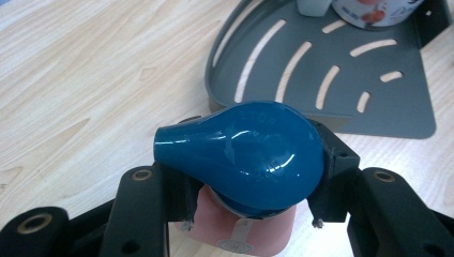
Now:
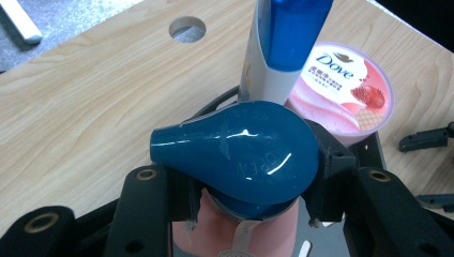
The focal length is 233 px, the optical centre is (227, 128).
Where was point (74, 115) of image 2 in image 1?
out of view
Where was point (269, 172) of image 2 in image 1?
moved
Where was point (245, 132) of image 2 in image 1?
moved
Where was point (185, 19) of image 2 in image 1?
out of view
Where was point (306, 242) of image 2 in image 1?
[366, 92]
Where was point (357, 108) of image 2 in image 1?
out of view
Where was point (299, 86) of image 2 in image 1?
out of view
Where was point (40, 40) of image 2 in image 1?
out of view
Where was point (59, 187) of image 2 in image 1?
[146, 47]
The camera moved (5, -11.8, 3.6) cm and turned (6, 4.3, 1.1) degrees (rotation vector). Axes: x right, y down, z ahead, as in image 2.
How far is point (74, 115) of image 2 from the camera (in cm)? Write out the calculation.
Same point in image 1: out of view, so can't triangulate
Depth by eye ≈ 25.2 cm
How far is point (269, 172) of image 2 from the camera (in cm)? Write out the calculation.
Same point in image 1: it moved, so can't triangulate
Depth by eye ≈ 7.5 cm
